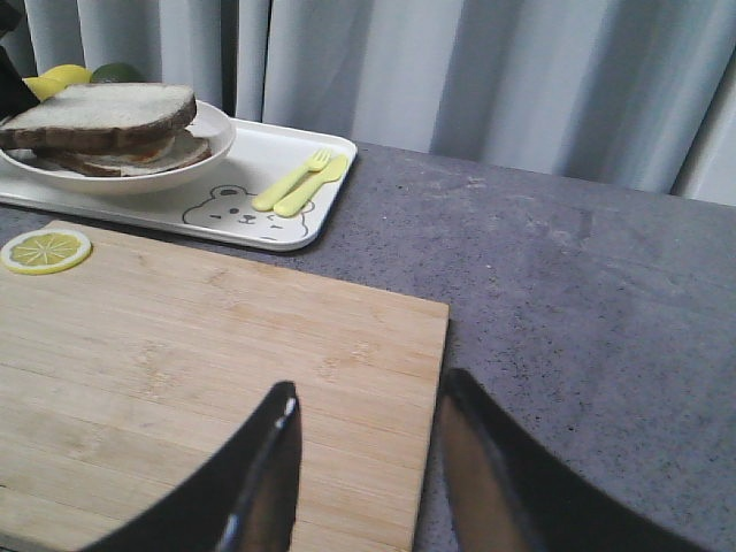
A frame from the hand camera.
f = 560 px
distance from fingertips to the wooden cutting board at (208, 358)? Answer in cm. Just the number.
25.6
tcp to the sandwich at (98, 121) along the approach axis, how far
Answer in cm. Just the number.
37.8
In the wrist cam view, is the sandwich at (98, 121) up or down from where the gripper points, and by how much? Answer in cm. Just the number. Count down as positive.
-1.6
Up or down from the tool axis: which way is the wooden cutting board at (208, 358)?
down
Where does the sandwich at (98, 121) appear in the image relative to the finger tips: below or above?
above
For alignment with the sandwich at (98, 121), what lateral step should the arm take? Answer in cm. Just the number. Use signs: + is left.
22.3
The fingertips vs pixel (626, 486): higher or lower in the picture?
higher
